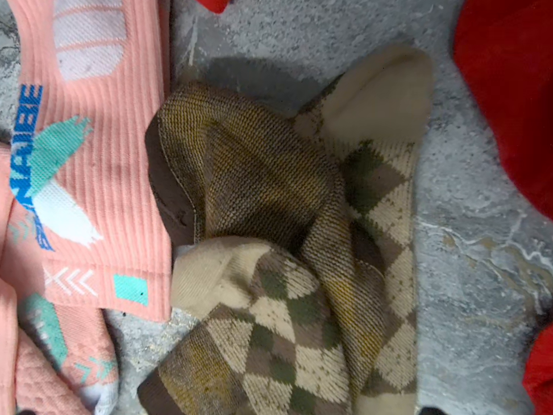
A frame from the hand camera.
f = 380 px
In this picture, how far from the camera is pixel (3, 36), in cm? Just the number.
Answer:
22.1
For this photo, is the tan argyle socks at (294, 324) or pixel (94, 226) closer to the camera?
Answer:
tan argyle socks at (294, 324)
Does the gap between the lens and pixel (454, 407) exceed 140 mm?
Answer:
Yes
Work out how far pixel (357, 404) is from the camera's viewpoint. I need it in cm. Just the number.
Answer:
17.9
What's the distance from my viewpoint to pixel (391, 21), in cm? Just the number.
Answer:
17.9
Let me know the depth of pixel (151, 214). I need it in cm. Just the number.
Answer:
19.1
